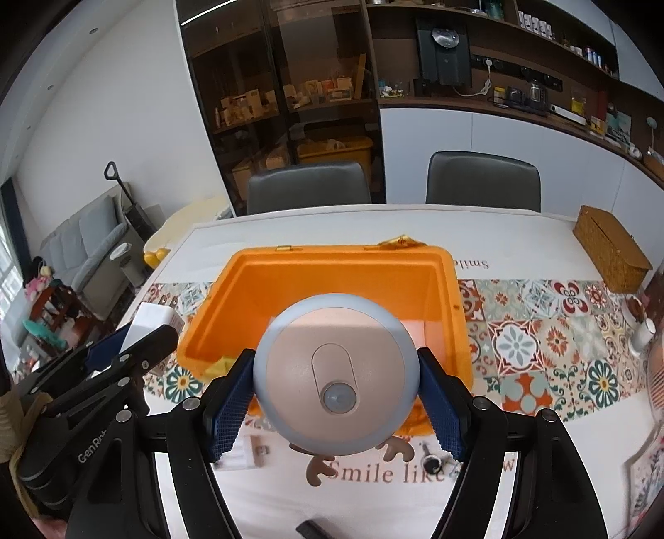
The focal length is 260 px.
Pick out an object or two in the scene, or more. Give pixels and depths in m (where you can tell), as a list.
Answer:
- black clip (316, 529)
- adapter (150, 321): 0.141 m
- round beige night light (334, 373): 0.091 m
- wicker box (610, 247)

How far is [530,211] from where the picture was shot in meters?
0.583

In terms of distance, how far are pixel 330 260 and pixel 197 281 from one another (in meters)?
0.407

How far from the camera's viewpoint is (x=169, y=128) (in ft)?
3.988

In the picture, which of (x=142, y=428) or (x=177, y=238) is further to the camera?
(x=177, y=238)

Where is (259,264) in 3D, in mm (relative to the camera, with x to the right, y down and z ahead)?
(-108, -30, 351)

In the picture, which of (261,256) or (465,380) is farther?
(261,256)

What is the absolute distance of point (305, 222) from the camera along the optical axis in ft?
2.210

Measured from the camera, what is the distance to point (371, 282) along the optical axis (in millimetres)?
338

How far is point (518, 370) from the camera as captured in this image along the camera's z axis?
0.300 metres

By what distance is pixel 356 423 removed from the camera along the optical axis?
8.7 centimetres

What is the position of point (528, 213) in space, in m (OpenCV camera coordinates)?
(0.566, -0.213, 0.576)

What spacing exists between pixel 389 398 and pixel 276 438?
11.10 inches

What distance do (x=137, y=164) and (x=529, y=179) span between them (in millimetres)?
2389

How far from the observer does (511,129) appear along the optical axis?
0.763 metres

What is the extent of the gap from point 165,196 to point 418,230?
1.957 meters

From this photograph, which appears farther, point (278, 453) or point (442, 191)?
point (442, 191)

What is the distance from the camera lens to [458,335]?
209 mm
